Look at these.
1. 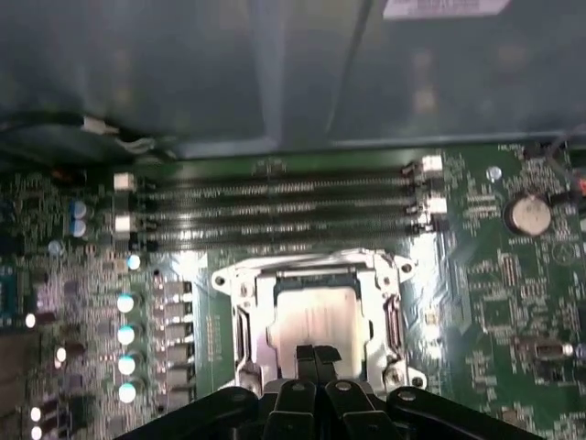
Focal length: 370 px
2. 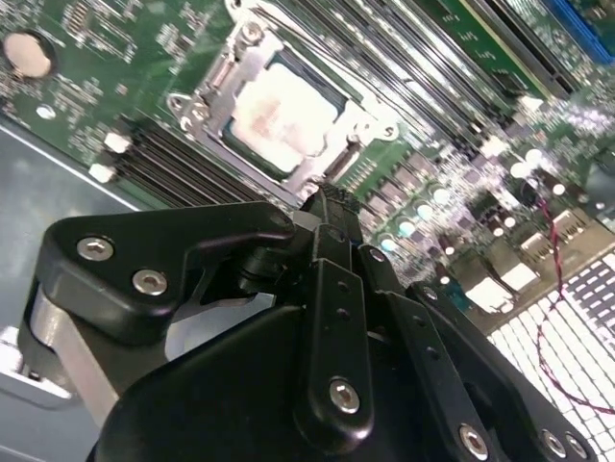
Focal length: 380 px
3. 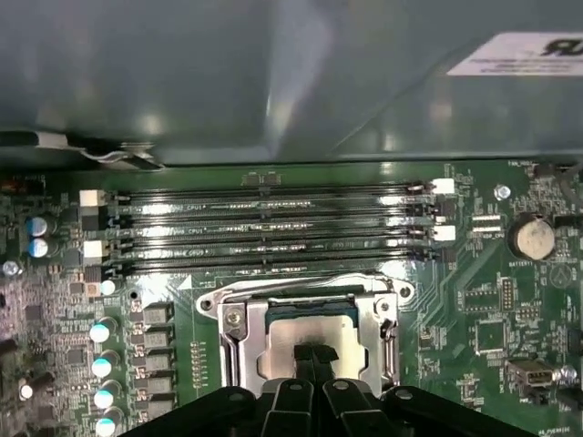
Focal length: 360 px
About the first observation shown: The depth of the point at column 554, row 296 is 18.6 cm.
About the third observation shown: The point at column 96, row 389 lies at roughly 16.1 cm from the camera.
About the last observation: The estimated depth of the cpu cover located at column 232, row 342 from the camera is 16.2 cm.
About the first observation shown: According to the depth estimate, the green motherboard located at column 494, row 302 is 18.5 cm from the camera.
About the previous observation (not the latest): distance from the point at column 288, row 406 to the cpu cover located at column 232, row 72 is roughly 15.8 cm
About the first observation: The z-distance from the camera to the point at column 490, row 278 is 18.6 cm.
